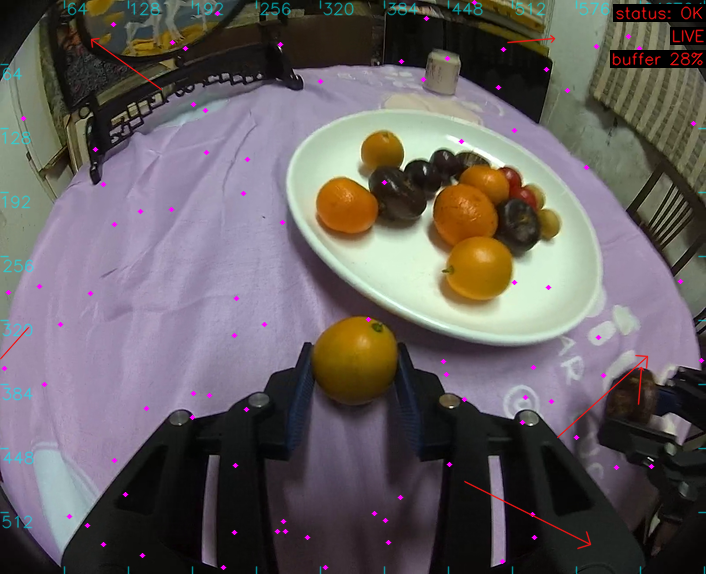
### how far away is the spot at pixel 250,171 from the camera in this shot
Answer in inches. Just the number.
8.7

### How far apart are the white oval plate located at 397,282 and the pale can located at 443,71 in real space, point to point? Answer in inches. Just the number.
18.3

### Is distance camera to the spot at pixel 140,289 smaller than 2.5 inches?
no

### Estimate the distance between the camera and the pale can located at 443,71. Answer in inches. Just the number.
14.6

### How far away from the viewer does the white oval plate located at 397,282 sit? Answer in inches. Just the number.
6.1

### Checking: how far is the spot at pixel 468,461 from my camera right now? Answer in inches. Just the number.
2.1

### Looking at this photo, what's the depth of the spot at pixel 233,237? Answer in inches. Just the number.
6.9

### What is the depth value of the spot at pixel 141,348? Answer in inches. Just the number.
4.9

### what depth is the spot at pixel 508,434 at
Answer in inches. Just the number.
2.6

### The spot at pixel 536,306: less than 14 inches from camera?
yes

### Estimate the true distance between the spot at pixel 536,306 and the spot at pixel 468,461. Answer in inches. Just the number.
5.5

